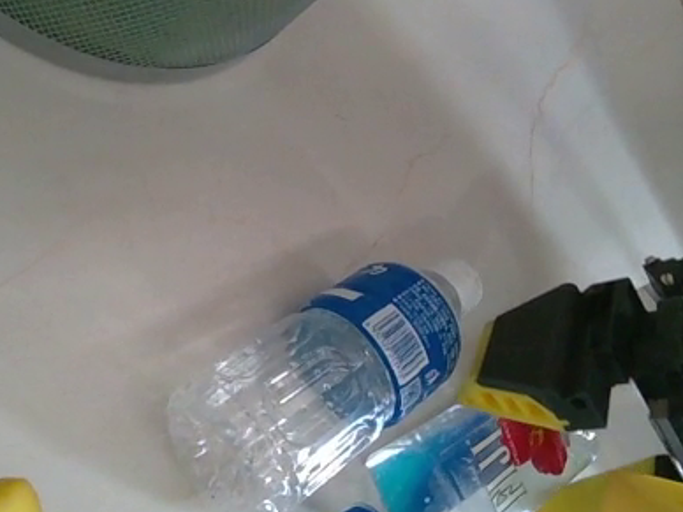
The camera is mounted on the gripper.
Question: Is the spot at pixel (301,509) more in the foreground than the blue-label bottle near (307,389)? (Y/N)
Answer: N.

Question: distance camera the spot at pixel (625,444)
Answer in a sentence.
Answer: The camera is 454mm from the spot at pixel (625,444).

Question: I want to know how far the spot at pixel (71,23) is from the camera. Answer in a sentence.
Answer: That's 260mm.

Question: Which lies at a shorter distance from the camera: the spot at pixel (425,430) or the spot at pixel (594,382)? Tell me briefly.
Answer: Should be the spot at pixel (594,382).

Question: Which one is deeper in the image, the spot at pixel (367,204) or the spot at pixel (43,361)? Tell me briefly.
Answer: Looks like the spot at pixel (367,204).

